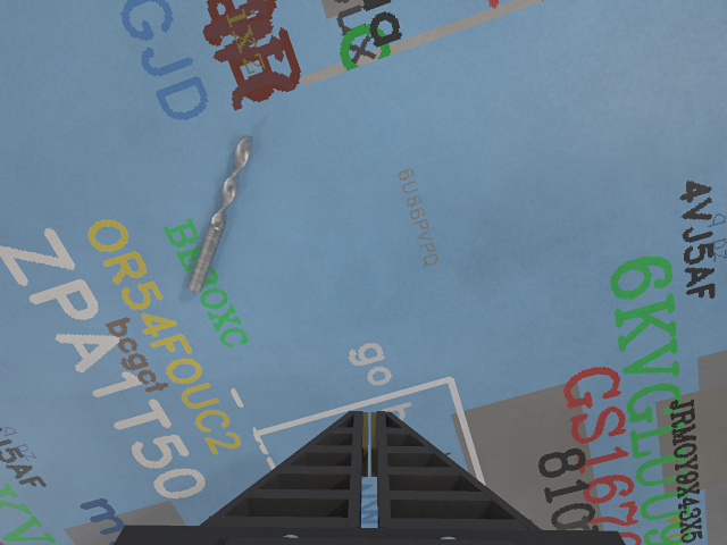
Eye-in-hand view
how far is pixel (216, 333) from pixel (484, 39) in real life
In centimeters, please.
14.1 cm
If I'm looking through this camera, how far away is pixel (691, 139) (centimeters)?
15.3 cm
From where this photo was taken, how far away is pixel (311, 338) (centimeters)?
17.9 cm
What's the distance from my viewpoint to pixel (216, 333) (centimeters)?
17.7 cm
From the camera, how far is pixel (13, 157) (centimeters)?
15.1 cm
